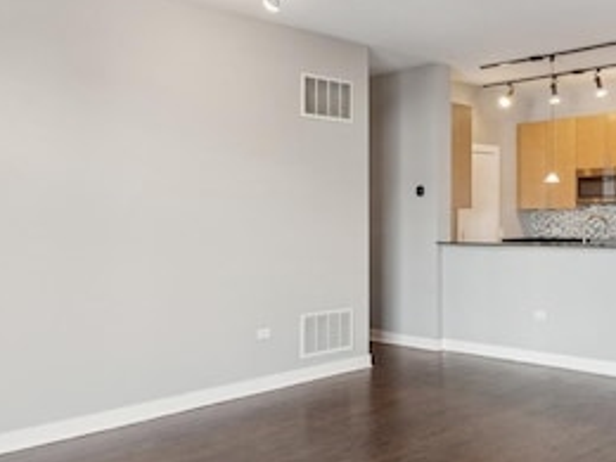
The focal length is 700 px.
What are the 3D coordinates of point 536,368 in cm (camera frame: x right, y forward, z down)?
(207, 614, 124)

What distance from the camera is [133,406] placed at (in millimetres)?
5026

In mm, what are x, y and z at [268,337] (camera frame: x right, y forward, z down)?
(-278, 5767, 849)

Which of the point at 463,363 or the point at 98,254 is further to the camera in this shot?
the point at 463,363

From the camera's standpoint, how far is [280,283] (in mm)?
5825

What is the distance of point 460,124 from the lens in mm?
7851

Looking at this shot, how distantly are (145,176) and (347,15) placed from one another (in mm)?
1965

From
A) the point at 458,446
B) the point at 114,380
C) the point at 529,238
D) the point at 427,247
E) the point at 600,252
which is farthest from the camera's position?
the point at 529,238

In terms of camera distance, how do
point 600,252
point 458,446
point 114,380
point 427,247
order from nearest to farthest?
point 458,446, point 114,380, point 600,252, point 427,247

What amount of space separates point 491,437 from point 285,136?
2.88 metres

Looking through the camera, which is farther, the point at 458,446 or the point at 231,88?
the point at 231,88

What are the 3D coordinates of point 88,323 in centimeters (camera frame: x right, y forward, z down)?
(-138, 483, 59)

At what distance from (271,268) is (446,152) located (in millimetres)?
2497

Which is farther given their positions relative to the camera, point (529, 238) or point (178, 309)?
point (529, 238)

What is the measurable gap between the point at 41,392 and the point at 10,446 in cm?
34

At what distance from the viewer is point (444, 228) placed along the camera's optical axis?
7.21 m

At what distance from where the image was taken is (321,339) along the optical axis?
6.10m

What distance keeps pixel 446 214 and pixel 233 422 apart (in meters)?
3.38

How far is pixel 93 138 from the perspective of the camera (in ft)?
15.8

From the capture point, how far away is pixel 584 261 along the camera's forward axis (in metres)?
6.04

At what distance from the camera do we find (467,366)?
635 cm

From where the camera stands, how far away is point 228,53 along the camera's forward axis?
548cm

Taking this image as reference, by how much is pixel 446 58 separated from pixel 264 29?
2075 millimetres
